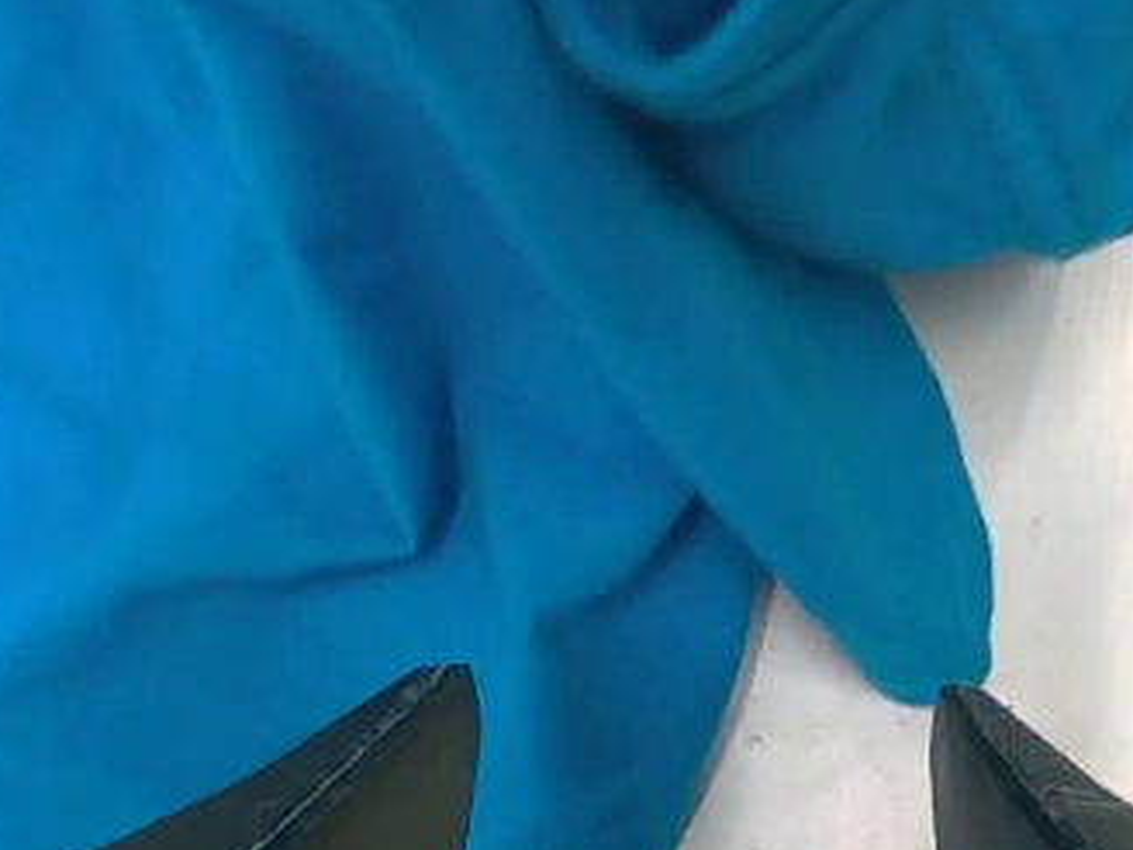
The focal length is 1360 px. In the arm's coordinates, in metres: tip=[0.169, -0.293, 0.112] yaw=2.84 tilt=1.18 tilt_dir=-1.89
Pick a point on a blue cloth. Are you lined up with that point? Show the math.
Blue cloth: pixel (385, 150)
Where the gripper would land if lowered straight down: (689, 807)
Offset right in the image ≈ -0.058 m
Offset up in the image ≈ 0.111 m
Image right, in the arm's axes = (cos(yaw), sin(yaw)) = (cos(2.84), sin(2.84)) = (-0.955, 0.297)
Image up, in the arm's axes = (-sin(yaw), cos(yaw)) = (-0.297, -0.955)
Move = offset right × image right + offset up × image up = -0.058 × (-0.955, 0.297) + 0.111 × (-0.297, -0.955) = (0.022, -0.123) m
New position = tip + move = (0.169, -0.293) + (0.022, -0.123) = (0.191, -0.416) m
Distance to move = √(0.022² + (-0.123)²) = 0.125 m
Lined up (within 0.02 m)? 0.125 ≥ 0.02, so no
